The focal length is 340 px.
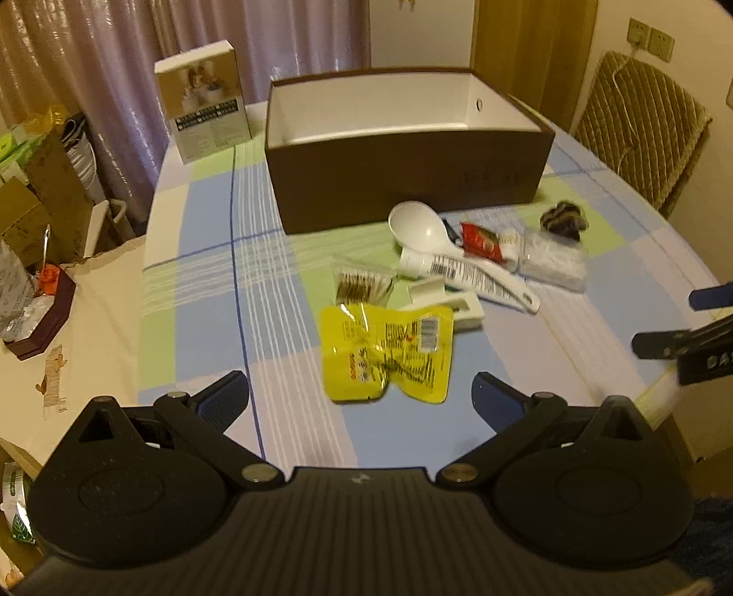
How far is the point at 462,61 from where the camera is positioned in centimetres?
74.9

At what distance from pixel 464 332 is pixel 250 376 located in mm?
200

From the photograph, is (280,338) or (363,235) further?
(363,235)

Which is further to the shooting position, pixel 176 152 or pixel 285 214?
pixel 176 152

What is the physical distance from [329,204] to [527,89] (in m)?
0.966

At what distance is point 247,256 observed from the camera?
15.07 inches

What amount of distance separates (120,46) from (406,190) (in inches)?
44.79

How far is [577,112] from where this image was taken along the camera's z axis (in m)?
0.904

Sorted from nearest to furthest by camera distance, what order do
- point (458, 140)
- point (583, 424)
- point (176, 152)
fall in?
point (583, 424), point (458, 140), point (176, 152)

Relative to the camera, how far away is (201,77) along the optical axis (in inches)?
16.15

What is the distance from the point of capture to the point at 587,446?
0.059 m

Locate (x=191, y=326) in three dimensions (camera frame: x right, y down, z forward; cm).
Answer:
(-17.6, 3.7, 32.2)

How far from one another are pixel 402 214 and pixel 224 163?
1.104 ft

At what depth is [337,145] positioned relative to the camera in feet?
1.029

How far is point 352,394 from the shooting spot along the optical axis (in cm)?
25.7

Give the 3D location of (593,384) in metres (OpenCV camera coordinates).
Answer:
(0.228, 0.091, 0.266)

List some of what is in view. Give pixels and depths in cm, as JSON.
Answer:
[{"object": "cotton swab packet", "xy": [362, 287], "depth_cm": 31.6}, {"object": "yellow snack pouch", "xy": [387, 360], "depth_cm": 26.3}, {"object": "small printed carton", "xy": [204, 117], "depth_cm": 46.5}, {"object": "open brown box", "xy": [403, 161], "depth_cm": 34.5}, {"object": "white clip", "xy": [470, 311], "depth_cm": 29.1}]

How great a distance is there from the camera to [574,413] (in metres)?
0.079
